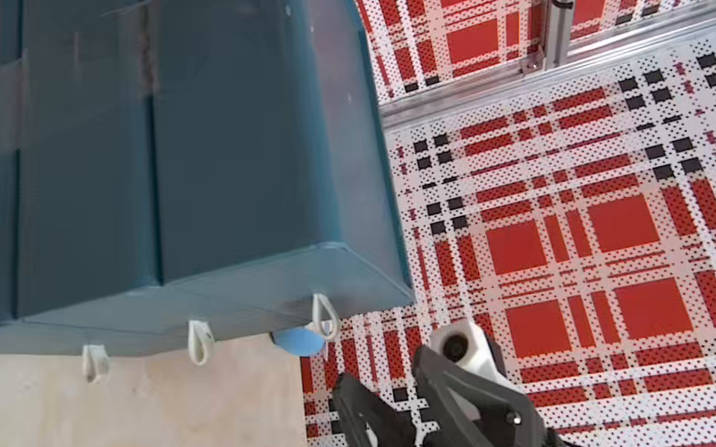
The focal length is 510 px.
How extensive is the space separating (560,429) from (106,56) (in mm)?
697

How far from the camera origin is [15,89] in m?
0.228

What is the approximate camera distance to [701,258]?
737mm

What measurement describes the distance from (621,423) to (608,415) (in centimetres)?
1.5

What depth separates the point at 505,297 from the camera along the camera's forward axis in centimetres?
77.8

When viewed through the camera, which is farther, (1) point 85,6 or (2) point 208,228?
(1) point 85,6

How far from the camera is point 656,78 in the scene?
827 millimetres

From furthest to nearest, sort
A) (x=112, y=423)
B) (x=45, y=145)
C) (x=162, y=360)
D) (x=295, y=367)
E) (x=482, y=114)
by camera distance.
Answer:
(x=482, y=114)
(x=295, y=367)
(x=162, y=360)
(x=112, y=423)
(x=45, y=145)

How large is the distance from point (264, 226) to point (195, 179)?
0.037 metres

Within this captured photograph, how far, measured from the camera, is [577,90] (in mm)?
850

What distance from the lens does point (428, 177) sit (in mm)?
862

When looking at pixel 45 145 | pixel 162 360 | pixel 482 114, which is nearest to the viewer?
pixel 45 145

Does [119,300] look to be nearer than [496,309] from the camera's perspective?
Yes

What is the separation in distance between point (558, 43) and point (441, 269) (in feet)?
1.132

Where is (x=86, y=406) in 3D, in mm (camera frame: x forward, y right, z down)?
(331, -190, 120)

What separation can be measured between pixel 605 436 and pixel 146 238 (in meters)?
0.679

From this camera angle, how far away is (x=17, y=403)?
27.7 centimetres

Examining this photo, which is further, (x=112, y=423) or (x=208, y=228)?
(x=112, y=423)

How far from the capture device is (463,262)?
31.78 inches

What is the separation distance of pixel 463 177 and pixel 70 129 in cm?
69.7

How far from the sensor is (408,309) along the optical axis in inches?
31.56

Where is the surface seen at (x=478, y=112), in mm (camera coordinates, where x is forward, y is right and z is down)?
(877, 188, -168)

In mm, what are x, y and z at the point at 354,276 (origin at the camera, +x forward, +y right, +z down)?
(230, -3, 22)
